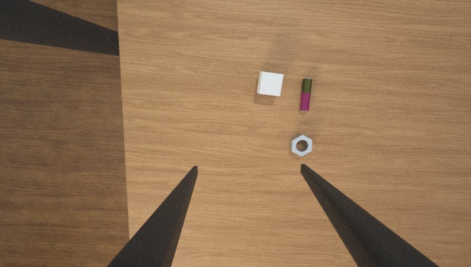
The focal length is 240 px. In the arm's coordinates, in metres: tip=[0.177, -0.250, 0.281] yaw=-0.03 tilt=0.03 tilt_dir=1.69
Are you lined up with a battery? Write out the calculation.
Battery: at (305, 94)
Going straight down, the gripper lands at: (238, 107)
Offset right in the picture ~ 0.104 m
Offset up in the picture ~ 0.021 m
Picture right, in the arm's axes = (cos(yaw), sin(yaw)) = (cos(-0.03), sin(-0.03)) = (1.000, -0.030)
Picture up, in the arm's axes = (-sin(yaw), cos(yaw)) = (0.030, 1.000)
Move = offset right * picture right + offset up * picture up = 0.104 * (1.000, -0.030) + 0.021 * (0.030, 1.000) = (0.105, 0.018) m
Target = tip + move = (0.177, -0.250) + (0.105, 0.018) = (0.282, -0.232) m
Length of the move = sqrt(0.105**2 + 0.018**2) = 0.107 m
Lined up (within 0.02 m)? 0.107 >= 0.02, so no
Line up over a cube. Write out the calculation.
Cube: at (270, 83)
Going straight down, the gripper lands at: (238, 107)
Offset right in the picture ~ 0.046 m
Offset up in the picture ~ 0.039 m
Picture right, in the arm's axes = (cos(yaw), sin(yaw)) = (cos(-0.03), sin(-0.03)) = (1.000, -0.030)
Picture up, in the arm's axes = (-sin(yaw), cos(yaw)) = (0.030, 1.000)
Move = offset right * picture right + offset up * picture up = 0.046 * (1.000, -0.030) + 0.039 * (0.030, 1.000) = (0.047, 0.038) m
Target = tip + move = (0.177, -0.250) + (0.047, 0.038) = (0.224, -0.212) m
Length of the move = sqrt(0.047**2 + 0.038**2) = 0.060 m
Already lined up (within 0.02 m)? 0.060 >= 0.02, so no
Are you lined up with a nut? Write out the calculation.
Nut: at (304, 148)
Going straight down, the gripper lands at: (238, 107)
Offset right in the picture ~ 0.109 m
Offset up in the picture ~ -0.069 m
Picture right, in the arm's axes = (cos(yaw), sin(yaw)) = (cos(-0.03), sin(-0.03)) = (1.000, -0.030)
Picture up, in the arm's axes = (-sin(yaw), cos(yaw)) = (0.030, 1.000)
Move = offset right * picture right + offset up * picture up = 0.109 * (1.000, -0.030) + (-0.069) * (0.030, 1.000) = (0.107, -0.072) m
Target = tip + move = (0.177, -0.250) + (0.107, -0.072) = (0.284, -0.322) m
Length of the move = sqrt(0.107**2 + (-0.072)**2) = 0.129 m
Lined up (within 0.02 m)? 0.129 >= 0.02, so no
